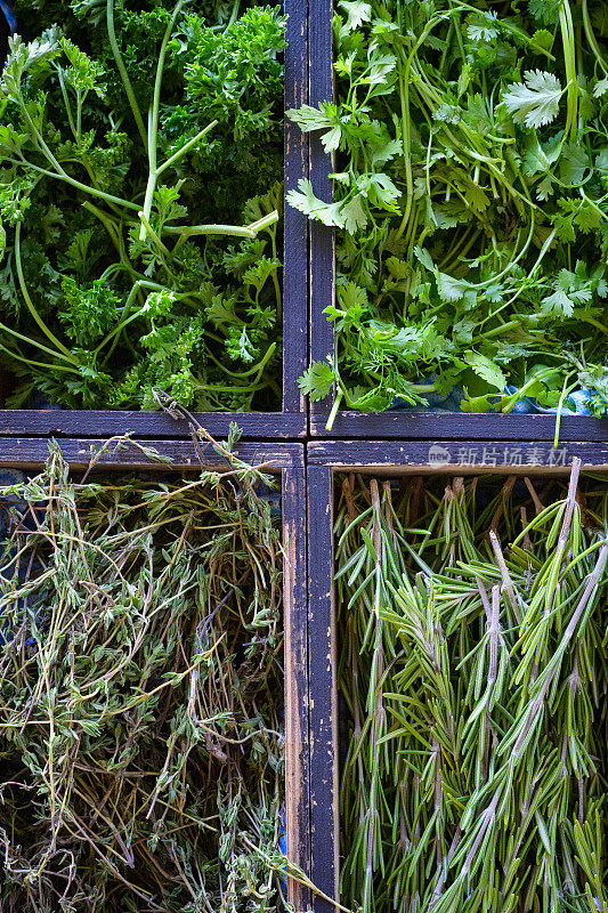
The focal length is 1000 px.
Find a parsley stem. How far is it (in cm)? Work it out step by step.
Location: (30, 300)
Endpoints: (15, 227), (73, 363)
Apparent size = sqrt((73 - 15)**2 + (363 - 227)**2) = 148 px
Real size ~ 7.0 cm
Depth = focal length * real size / apparent size = 1000 * 7.0 / 148 = 47.3 cm
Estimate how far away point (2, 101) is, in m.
0.456
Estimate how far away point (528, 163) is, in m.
0.489
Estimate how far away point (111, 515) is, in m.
0.471
